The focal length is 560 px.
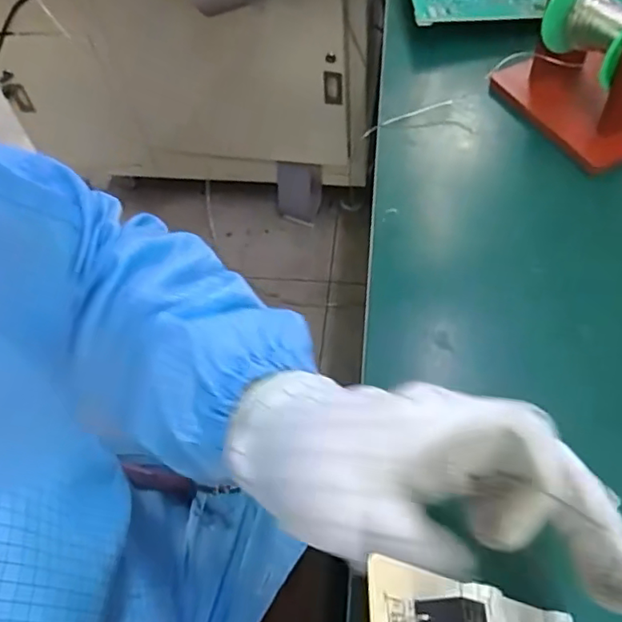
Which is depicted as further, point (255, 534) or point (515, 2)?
point (515, 2)

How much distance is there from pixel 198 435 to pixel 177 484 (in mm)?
201

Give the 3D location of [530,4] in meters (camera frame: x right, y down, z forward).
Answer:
(0.214, -0.300, 0.533)

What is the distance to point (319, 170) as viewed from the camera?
1.308 m

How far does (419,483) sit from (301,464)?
0.135 ft

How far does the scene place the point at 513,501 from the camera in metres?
0.176

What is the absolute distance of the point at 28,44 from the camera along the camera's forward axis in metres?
1.150

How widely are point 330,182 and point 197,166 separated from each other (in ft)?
1.067

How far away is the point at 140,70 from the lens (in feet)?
3.841

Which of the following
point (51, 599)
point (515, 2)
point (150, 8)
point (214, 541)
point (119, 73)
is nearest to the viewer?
point (51, 599)

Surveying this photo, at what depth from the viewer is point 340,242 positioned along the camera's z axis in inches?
53.22

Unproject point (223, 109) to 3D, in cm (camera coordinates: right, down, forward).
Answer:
(-19.0, -44.6, 121.9)

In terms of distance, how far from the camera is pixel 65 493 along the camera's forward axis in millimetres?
216

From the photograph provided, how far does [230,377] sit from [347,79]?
0.954 meters

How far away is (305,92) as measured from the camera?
1135 millimetres

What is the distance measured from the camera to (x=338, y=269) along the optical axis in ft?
4.398

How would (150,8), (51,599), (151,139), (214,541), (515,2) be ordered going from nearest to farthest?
(51,599), (214,541), (515,2), (150,8), (151,139)

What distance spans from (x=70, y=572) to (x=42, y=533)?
0.019m

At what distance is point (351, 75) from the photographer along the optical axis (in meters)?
1.063

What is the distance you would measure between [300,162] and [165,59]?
1.181ft

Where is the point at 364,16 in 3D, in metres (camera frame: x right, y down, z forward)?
(0.109, -0.595, 1.105)

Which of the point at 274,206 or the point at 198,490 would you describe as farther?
the point at 274,206

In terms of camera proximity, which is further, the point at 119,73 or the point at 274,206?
the point at 274,206
